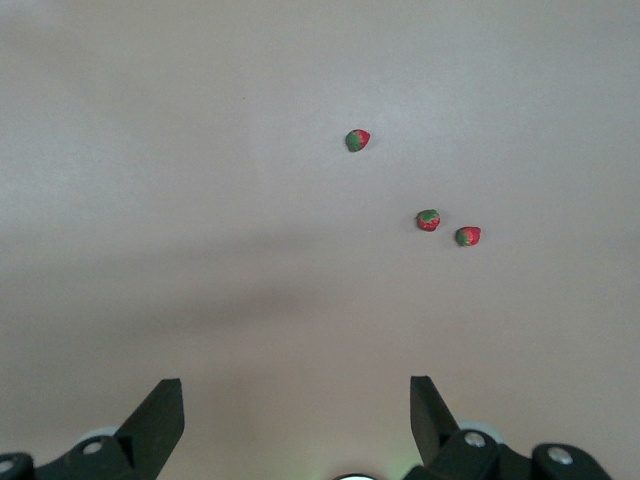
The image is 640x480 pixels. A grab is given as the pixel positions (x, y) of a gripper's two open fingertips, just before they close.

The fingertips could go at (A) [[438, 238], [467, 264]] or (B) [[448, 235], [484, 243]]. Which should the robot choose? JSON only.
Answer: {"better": "B", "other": "misses"}

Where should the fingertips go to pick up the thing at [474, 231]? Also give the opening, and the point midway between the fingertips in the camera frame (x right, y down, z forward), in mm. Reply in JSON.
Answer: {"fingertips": [[460, 250], [476, 220]], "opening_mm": 55, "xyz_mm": [234, -10, 619]}

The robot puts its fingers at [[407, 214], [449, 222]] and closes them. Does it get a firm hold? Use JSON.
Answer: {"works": true}

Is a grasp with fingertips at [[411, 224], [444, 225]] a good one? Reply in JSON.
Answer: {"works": true}

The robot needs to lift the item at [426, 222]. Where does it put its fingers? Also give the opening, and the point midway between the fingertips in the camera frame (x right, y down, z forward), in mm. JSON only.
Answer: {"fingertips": [[414, 216], [442, 223]], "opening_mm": 46, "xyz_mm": [168, -34, 614]}

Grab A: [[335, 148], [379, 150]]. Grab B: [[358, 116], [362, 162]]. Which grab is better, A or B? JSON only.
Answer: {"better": "B", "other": "slips"}

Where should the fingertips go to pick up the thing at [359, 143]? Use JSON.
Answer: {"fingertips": [[347, 125], [367, 152]]}

